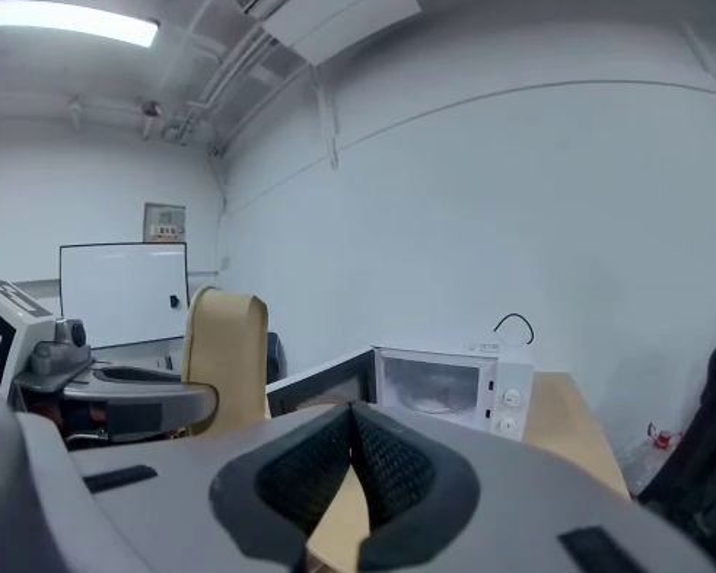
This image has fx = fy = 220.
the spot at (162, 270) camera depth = 154.1 cm
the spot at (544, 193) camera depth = 73.1 cm
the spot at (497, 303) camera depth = 87.7 cm
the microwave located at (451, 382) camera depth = 62.2 cm
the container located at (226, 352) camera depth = 15.3 cm
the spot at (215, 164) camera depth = 219.2 cm
